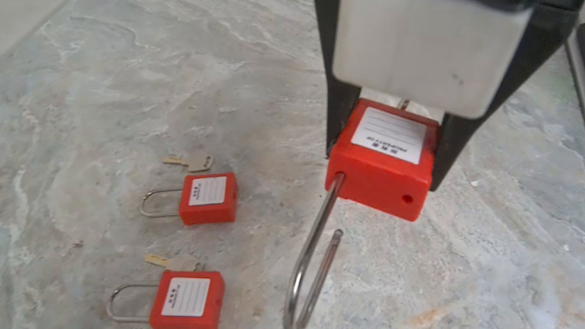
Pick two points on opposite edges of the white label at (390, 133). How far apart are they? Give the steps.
Real size ≈ 2.6 cm
Edge pixels: (359, 123), (422, 144)
Size in pixels = √((422 − 359)² + (144 − 123)²) = 66 px
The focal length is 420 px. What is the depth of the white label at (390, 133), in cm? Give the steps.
Depth = focal length × real size / size in pixels = 420 × 2.6 / 66 = 16.5 cm
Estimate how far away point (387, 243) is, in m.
0.346
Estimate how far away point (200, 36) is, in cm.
57.2
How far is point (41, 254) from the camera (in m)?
0.368
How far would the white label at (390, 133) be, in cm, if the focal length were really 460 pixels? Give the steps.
Depth = focal length × real size / size in pixels = 460 × 2.6 / 66 = 18.1 cm
